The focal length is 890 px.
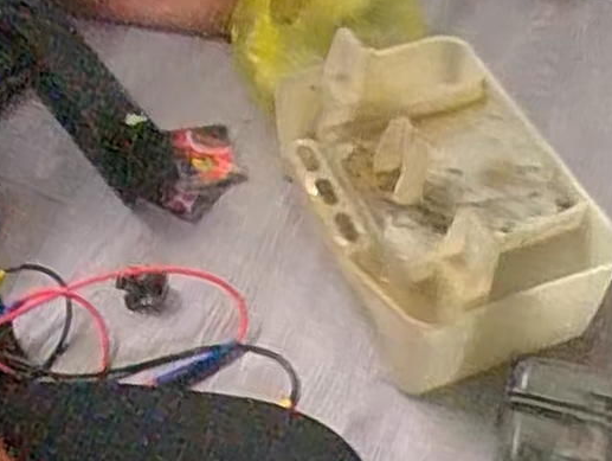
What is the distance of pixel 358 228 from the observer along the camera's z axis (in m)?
0.570

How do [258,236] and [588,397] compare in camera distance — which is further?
[258,236]

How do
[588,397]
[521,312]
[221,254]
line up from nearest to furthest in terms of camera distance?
[588,397]
[521,312]
[221,254]

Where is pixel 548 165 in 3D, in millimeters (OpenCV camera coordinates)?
(170, -46, 622)

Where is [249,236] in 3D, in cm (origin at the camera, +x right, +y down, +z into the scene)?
(-4.4, 0.4, 68.5)

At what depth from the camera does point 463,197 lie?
61.4cm

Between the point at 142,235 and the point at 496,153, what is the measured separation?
27.4 cm

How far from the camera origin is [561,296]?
22.35 inches

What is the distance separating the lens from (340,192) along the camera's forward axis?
0.597 metres

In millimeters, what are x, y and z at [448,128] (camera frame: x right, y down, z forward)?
(105, -75, 654)

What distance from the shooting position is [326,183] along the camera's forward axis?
1.950 ft

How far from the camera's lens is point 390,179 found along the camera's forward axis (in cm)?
62.0

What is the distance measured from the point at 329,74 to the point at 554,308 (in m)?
0.234

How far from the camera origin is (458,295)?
0.541m

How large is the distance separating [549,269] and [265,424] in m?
0.215

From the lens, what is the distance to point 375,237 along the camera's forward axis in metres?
0.569

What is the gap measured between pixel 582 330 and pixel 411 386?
12.5 cm

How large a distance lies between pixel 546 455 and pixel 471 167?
21.5 cm

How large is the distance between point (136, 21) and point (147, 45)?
36 mm

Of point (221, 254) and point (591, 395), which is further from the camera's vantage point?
point (221, 254)

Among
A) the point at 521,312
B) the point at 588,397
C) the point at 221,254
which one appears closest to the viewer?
the point at 588,397

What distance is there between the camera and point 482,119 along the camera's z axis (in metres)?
0.651
